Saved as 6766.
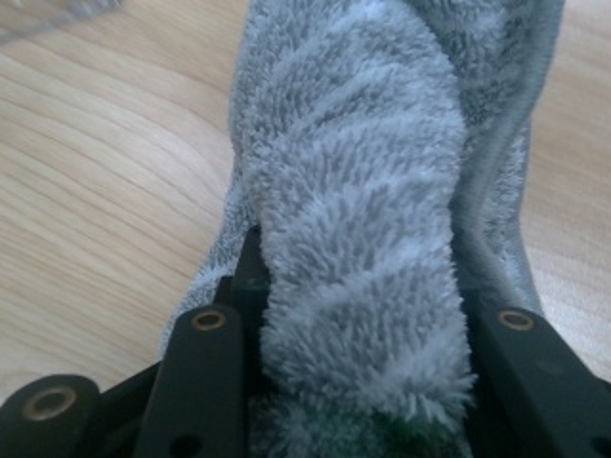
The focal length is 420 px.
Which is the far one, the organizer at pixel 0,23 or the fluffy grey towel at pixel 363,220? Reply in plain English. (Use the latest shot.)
In terms of distance to the camera, between the organizer at pixel 0,23 and the fluffy grey towel at pixel 363,220 the larger belongs to the organizer.
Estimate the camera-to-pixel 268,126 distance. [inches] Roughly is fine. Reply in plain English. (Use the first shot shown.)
Pixel 268,126 sits 3 in from the camera.
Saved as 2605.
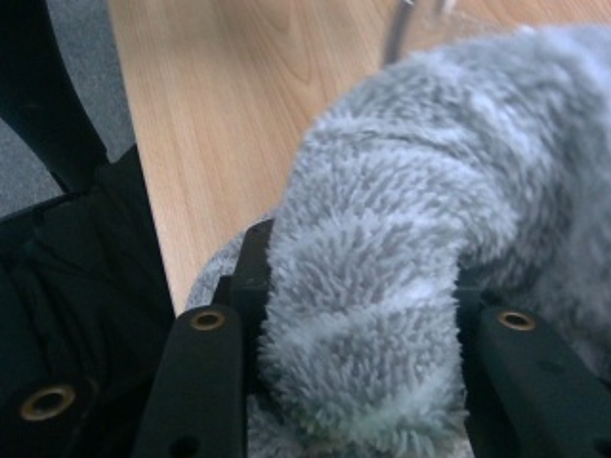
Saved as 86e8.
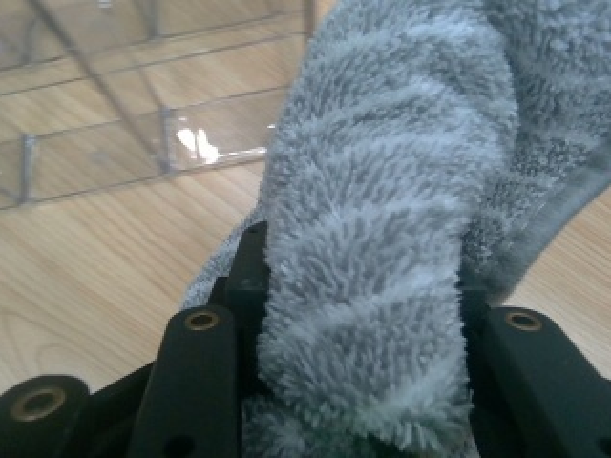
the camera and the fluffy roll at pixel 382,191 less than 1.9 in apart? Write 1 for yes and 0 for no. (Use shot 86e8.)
0
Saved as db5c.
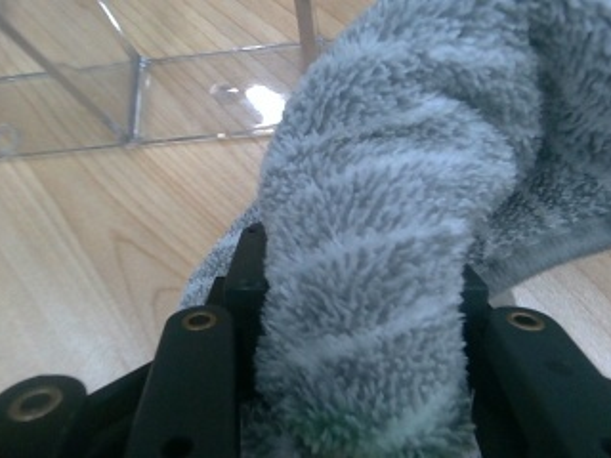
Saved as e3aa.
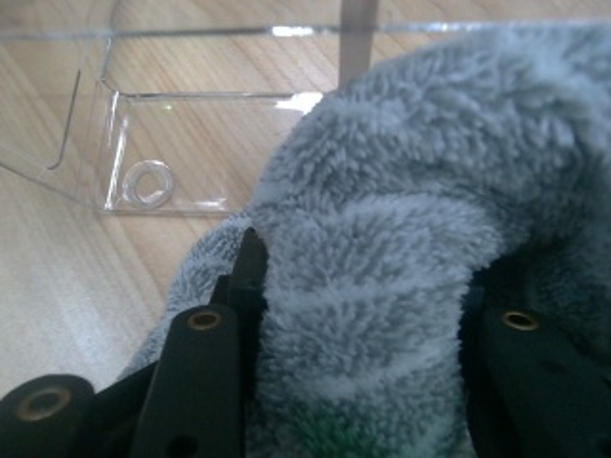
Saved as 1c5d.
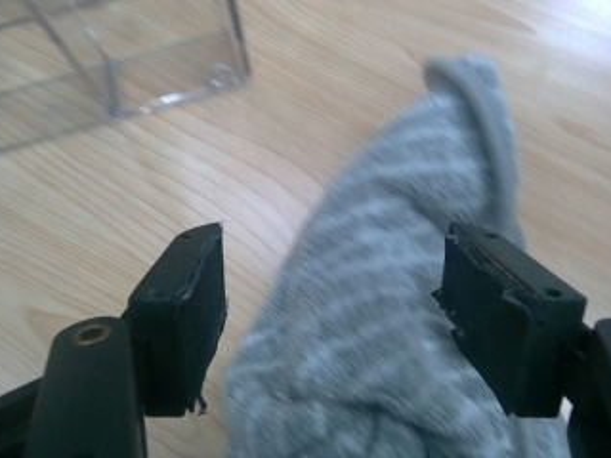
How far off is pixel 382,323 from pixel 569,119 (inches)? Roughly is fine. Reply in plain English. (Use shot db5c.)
In the real scene, pixel 569,119 and pixel 382,323 are separated by 2 in, point to point.
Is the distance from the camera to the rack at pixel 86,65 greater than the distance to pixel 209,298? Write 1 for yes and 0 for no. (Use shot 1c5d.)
1
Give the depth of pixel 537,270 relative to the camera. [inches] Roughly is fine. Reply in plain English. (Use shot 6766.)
Along the camera's viewing axis, pixel 537,270 is 6 in out.
